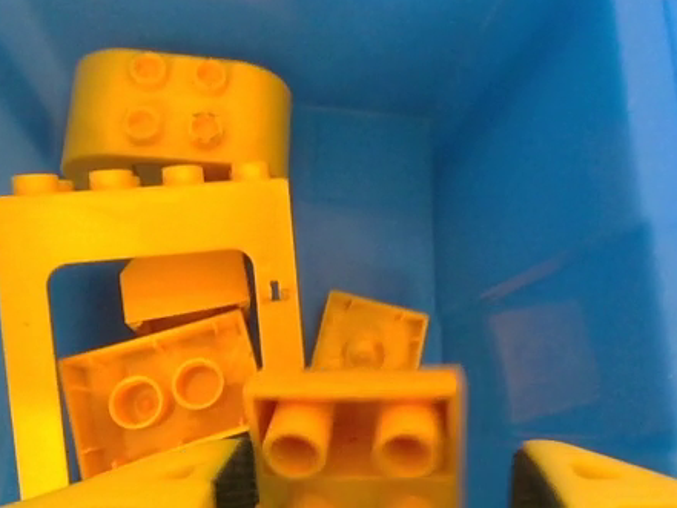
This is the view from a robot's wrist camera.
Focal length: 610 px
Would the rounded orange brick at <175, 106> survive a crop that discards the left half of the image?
no
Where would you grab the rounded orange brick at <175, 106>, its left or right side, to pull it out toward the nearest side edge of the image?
left
